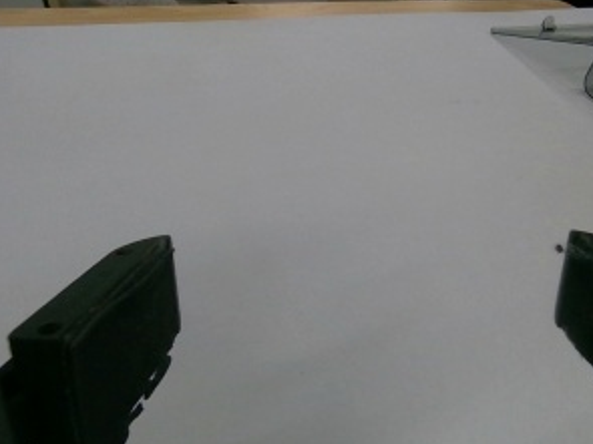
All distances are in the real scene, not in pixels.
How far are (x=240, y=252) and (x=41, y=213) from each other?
0.098 m

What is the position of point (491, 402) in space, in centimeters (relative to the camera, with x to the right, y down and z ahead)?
(7.6, 7.1, 16.5)

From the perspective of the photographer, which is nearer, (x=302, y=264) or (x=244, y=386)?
(x=244, y=386)

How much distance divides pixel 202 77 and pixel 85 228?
16.1 cm

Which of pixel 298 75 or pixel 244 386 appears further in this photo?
pixel 298 75

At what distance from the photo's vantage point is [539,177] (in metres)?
0.275

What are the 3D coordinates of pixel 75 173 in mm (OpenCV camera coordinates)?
(-117, -26, 239)

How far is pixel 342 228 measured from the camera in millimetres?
227

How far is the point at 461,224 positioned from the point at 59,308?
0.213 m

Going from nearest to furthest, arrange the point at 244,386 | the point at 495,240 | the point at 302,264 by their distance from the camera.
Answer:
the point at 244,386
the point at 302,264
the point at 495,240

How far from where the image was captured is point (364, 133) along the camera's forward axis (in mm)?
293

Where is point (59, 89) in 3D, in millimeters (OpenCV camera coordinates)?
(-156, -87, 296)

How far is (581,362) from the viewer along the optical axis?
0.180 m

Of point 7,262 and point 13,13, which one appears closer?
point 7,262

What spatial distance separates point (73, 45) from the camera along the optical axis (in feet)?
1.121

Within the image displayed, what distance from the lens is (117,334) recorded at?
0.231 ft

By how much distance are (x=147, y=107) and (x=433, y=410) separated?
0.803 feet

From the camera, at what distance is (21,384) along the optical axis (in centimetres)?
6.3

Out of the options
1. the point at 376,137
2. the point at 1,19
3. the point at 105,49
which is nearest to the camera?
the point at 376,137

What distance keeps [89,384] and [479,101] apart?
0.351 metres

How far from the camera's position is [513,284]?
20.9cm

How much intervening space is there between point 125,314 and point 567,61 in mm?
496

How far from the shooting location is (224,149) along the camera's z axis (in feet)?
0.871
